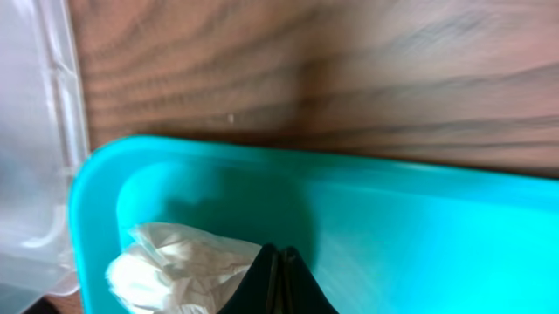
For the fingertips to be even with the teal tray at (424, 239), the arm must advance 0.7 in.
The side of the gripper that the teal tray is on is the right.
